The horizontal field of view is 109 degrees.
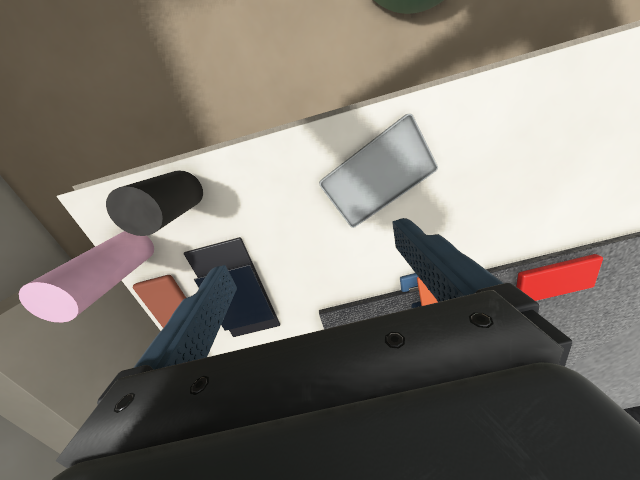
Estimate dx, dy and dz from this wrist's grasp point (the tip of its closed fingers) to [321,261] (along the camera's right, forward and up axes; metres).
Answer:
(0.009, 0.370, -0.038)

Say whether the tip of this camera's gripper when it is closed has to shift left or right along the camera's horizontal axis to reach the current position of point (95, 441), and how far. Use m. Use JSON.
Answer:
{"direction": "left", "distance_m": 0.045}

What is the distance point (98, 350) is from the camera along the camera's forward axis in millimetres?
884

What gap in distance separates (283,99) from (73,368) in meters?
1.290

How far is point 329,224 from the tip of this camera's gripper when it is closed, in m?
0.337

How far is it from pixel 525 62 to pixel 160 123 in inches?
49.49

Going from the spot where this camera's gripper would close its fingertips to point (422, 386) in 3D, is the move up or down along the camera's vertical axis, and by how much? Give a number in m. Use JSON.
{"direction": "down", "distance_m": 0.019}

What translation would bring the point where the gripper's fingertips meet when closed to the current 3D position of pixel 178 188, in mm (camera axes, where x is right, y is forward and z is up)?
(-218, 212, 92)

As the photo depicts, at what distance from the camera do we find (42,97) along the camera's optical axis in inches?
37.88

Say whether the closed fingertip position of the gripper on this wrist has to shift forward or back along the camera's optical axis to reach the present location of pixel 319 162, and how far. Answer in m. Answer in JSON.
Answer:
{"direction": "forward", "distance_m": 0.279}

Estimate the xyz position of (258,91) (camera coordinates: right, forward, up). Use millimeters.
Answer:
(-267, 998, 645)

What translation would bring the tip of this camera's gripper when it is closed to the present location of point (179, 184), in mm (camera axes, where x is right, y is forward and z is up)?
(-222, 220, 101)

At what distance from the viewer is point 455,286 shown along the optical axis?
84 mm

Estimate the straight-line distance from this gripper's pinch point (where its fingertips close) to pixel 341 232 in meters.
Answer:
0.347

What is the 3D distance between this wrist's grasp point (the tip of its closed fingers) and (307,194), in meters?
0.320

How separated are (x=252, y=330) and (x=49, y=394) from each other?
28.82 inches

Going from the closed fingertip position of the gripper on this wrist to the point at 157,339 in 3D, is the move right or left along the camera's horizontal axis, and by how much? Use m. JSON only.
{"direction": "left", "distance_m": 0.064}

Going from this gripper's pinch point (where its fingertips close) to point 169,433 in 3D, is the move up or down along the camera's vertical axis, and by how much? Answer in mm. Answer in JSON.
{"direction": "down", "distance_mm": 31}

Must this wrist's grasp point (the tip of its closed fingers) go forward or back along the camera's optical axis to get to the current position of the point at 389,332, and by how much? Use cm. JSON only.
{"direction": "back", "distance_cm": 9.4}

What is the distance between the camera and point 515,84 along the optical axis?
396 millimetres
